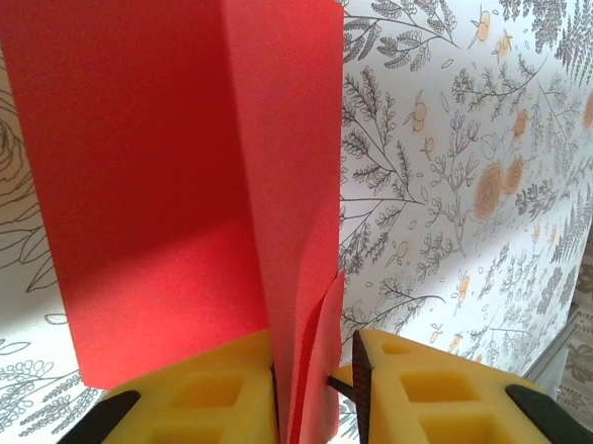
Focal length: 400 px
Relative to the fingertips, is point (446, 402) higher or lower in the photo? lower
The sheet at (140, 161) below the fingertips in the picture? no
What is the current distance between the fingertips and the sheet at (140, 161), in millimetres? 64
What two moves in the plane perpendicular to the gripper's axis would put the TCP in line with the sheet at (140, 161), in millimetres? left: 46, up: 38
